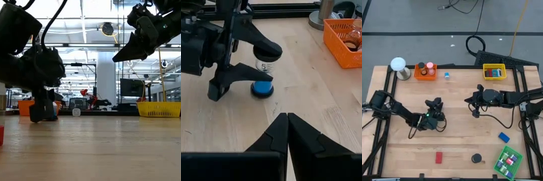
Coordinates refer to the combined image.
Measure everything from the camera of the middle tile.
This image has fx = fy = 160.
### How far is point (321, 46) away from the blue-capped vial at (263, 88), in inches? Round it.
Approximately 9 inches.

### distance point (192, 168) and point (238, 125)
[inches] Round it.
Approximately 10 inches.

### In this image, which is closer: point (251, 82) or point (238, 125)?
Point (238, 125).

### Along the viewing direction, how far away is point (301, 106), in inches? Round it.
Approximately 12 inches.

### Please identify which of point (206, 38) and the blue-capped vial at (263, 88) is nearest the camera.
Point (206, 38).

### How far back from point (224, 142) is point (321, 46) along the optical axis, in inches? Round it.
Approximately 8 inches.

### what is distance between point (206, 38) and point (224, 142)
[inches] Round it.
Approximately 6 inches.

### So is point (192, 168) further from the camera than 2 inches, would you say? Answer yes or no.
No.

